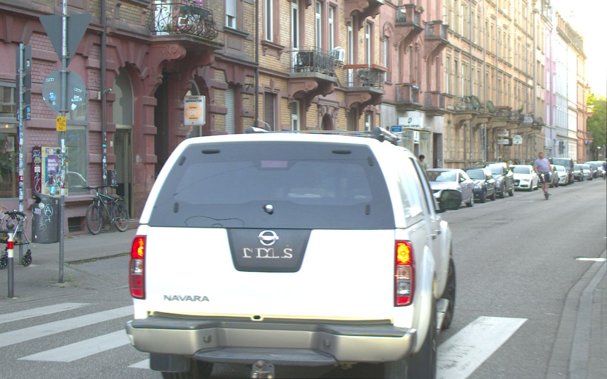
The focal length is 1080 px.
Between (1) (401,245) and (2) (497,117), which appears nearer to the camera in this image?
(1) (401,245)

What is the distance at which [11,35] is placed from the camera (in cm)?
2063

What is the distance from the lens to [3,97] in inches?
849

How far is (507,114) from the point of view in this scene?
76.8m

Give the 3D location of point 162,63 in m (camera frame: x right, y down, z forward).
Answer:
(-3.35, -2.90, 25.99)

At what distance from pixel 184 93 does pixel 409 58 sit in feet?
80.4

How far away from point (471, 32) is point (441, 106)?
12397 millimetres

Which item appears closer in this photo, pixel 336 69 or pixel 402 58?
pixel 336 69

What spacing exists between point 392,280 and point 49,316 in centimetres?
621

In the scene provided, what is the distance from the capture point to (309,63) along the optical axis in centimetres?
3708

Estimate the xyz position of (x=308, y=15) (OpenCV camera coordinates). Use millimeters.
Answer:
(235, -5827, 37164)

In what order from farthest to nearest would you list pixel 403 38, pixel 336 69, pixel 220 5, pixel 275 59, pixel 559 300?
1. pixel 403 38
2. pixel 336 69
3. pixel 275 59
4. pixel 220 5
5. pixel 559 300

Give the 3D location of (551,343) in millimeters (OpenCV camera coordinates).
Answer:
(2217, 1386, 9593)

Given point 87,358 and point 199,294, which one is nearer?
point 199,294

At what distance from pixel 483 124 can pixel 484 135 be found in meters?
1.72

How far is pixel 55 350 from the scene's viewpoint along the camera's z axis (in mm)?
8990

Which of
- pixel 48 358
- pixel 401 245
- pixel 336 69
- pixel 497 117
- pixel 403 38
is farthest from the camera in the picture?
pixel 497 117

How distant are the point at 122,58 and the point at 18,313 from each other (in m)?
13.4

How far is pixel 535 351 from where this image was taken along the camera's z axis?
9.16 m

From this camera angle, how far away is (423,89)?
5013 cm

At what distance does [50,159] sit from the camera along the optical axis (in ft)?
70.3

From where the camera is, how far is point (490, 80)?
70.8 metres

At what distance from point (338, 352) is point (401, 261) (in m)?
0.62
